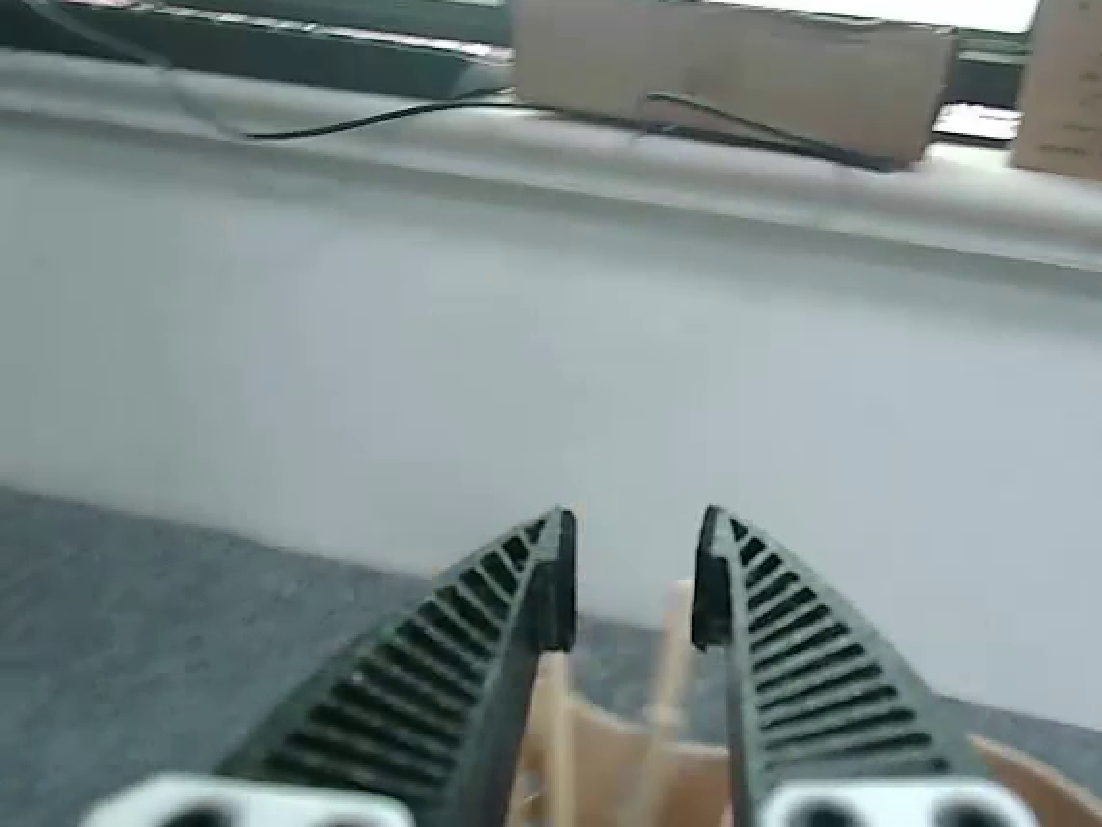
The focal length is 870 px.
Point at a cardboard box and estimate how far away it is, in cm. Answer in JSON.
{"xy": [840, 83], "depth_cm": 33.6}
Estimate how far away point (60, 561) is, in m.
0.491
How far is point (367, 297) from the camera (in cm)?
45.9
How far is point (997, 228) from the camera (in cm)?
34.5
